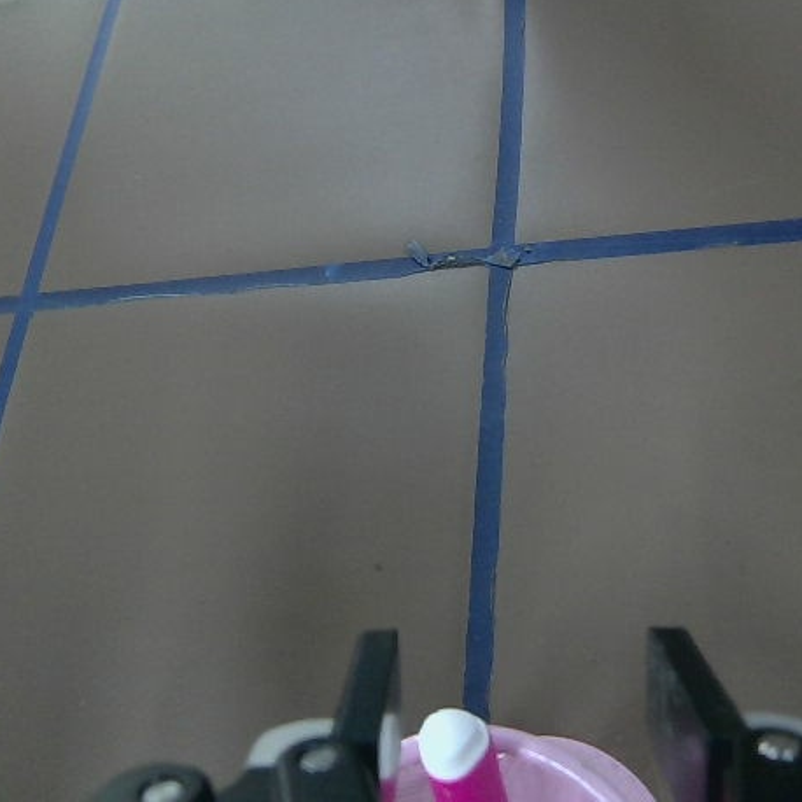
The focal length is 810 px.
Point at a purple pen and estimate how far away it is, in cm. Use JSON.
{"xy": [454, 741], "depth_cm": 17.8}
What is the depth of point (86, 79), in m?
0.465
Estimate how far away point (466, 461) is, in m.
0.311
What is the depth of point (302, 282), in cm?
36.6
